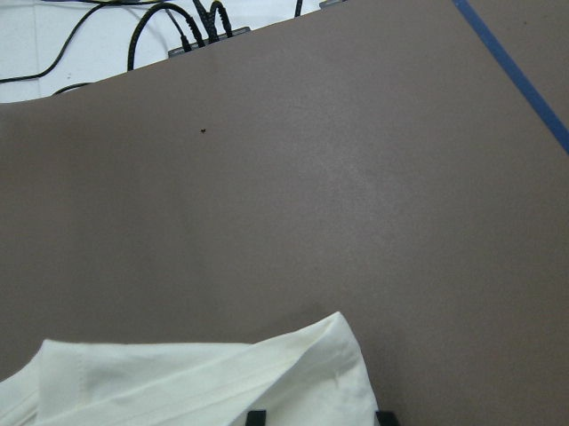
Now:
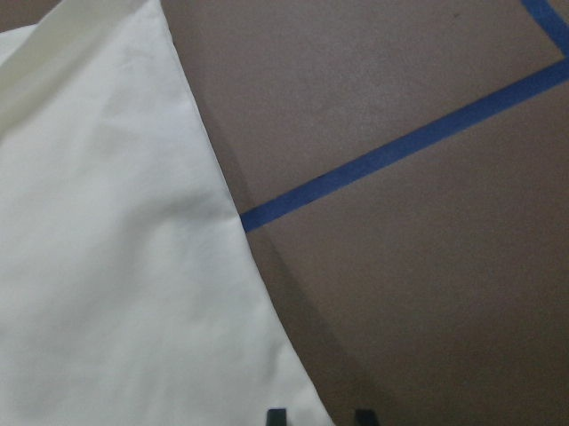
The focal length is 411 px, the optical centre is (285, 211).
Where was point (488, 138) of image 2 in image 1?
out of view
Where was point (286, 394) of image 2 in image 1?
out of view
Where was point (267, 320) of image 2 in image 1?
out of view
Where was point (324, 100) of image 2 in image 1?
out of view
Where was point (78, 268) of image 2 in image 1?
out of view
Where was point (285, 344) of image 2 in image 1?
out of view
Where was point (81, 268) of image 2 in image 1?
out of view
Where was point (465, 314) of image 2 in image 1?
out of view
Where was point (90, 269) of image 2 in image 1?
out of view
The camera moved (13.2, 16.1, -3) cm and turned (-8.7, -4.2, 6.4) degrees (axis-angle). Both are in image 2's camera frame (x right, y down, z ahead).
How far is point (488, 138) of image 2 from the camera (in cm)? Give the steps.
Same point in image 1: out of view, so can't triangulate
Depth by eye ≈ 18.6 cm
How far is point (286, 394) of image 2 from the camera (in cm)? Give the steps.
Same point in image 1: out of view, so can't triangulate
Depth by eye ≈ 17.0 cm
